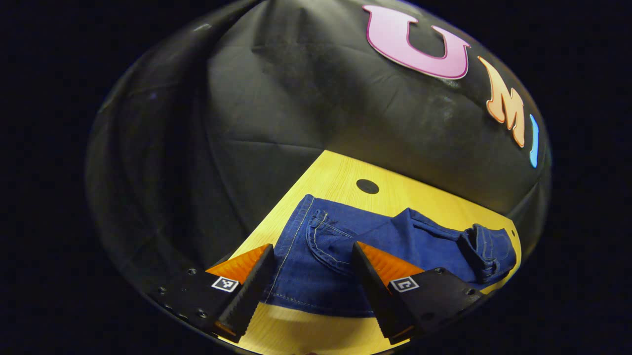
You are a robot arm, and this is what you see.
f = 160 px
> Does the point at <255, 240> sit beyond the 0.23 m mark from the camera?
No
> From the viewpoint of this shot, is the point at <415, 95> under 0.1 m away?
No
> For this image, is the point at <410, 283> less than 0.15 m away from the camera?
Yes
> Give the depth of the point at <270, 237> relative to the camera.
0.184 m
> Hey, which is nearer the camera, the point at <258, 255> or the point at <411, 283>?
The point at <411, 283>
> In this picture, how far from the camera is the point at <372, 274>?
0.091 m
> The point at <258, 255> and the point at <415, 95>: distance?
0.367 m
